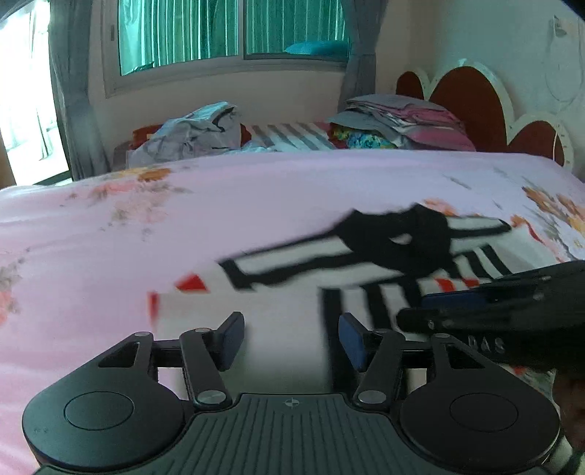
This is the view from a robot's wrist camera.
### Please report how much more distance separates the camera from pixel column 351, row 168 than from pixel column 96, row 310. Give it in centimetres.
~23.6 centimeters

### Which is nearer in depth, pixel column 227, row 463 or pixel column 274, row 283?
Pixel column 227, row 463

### Give an estimate of the distance between pixel column 274, row 283 and pixel column 351, row 168. Give it in centimetres.
~28.1 centimeters

### Give me the depth of pixel column 419, row 141. Give it in centimetres.
~94.0 centimeters

### Tell me how far into the scene pixel column 323, row 110 sits, measured from the camera. Give it in centimetres.
~172.7 centimeters

### Say the depth of pixel column 98, row 123. Give it in centimetres.
~125.7 centimeters

